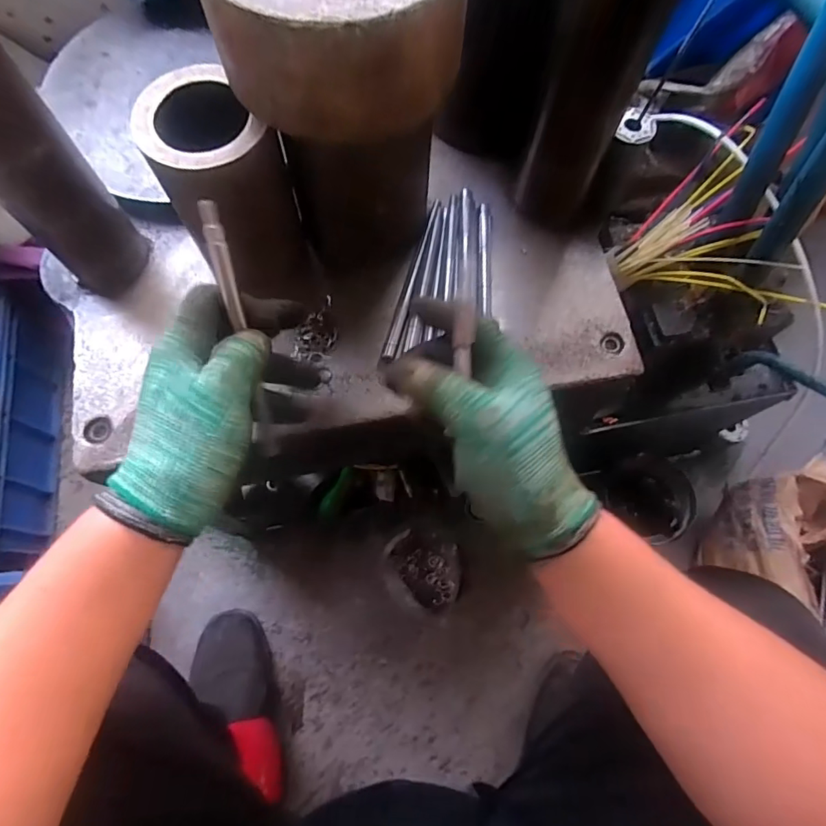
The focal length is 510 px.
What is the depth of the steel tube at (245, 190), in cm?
40.3
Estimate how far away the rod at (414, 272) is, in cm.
43.8
